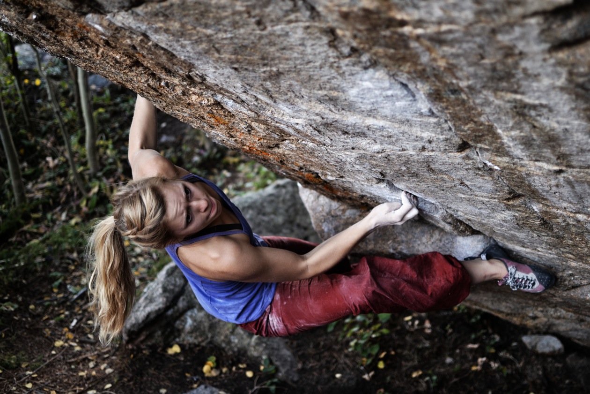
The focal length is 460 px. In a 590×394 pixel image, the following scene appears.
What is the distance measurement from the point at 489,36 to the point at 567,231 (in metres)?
1.84

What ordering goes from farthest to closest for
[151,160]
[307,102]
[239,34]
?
[151,160] > [307,102] > [239,34]

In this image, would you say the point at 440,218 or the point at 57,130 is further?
the point at 57,130

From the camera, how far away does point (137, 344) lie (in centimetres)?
520

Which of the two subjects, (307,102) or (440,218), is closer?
(307,102)

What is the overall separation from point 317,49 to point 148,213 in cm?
161

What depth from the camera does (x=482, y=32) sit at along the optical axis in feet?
4.90

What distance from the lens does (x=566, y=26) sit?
4.60ft

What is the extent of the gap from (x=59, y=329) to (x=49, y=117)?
14.4ft

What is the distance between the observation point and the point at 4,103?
7.81 m

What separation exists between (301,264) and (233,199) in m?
3.55

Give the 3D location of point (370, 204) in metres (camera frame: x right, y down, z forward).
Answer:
(0.66, 0.06, 4.04)

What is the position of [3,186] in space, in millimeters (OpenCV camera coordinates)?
(-4430, -153, 6957)

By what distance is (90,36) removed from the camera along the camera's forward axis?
2.52 meters

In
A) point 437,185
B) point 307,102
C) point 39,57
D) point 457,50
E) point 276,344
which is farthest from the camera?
point 39,57

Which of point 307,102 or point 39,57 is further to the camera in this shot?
point 39,57

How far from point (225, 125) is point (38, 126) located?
624 centimetres

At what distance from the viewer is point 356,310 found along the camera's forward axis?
3.53 metres

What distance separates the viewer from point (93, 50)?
8.74 ft

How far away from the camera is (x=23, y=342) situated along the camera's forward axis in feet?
16.2

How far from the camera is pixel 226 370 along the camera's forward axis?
5.21m

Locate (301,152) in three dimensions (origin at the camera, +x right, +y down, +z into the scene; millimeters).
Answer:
(45, -321, 3287)

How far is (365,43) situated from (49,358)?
191 inches
